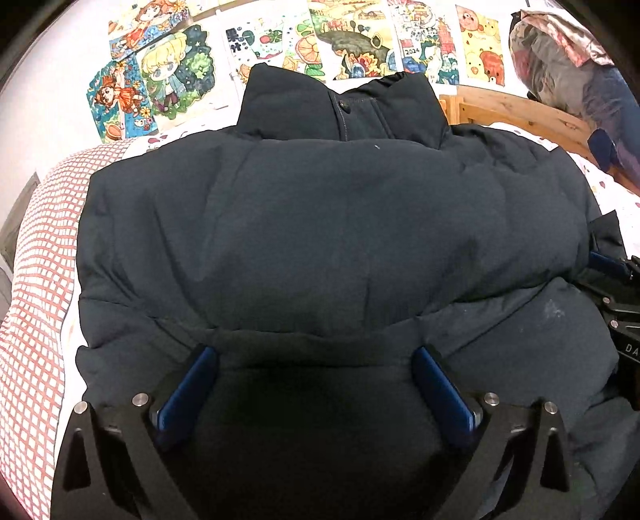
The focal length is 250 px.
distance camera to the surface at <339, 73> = 23 inches
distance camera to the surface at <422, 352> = 4 inches
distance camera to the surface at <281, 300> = 4 inches
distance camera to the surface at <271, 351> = 4 inches
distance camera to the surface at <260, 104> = 7 inches
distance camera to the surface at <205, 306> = 4 inches
